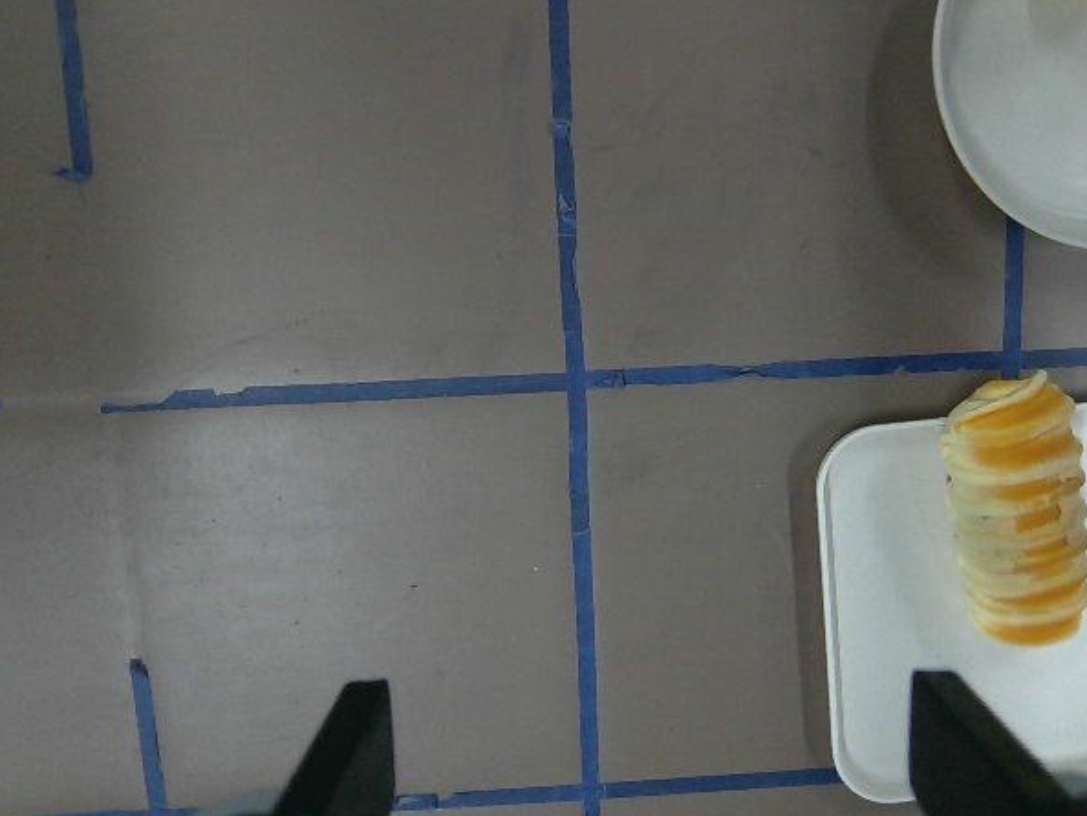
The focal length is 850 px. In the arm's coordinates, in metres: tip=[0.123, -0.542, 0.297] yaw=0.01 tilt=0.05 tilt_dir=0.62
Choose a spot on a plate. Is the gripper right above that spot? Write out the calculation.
Plate: at (1047, 75)
Where the gripper would land: (583, 447)
Error right in the image ≈ 0.243 m
Error up in the image ≈ 0.189 m
Image right, in the arm's axes = (cos(yaw), sin(yaw)) = (cos(0.01), sin(0.01)) = (1.000, 0.010)
Image up, in the arm's axes = (-sin(yaw), cos(yaw)) = (-0.010, 1.000)
Move = error right × image right + error up × image up = 0.243 × (1.000, 0.010) + 0.189 × (-0.010, 1.000) = (0.241, 0.191) m
Target = tip + move = (0.123, -0.542) + (0.241, 0.191) = (0.364, -0.351) m
Distance to move = √(0.241² + 0.191²) = 0.308 m
Lined up (within 0.02 m)? 0.308 ≥ 0.02, so no
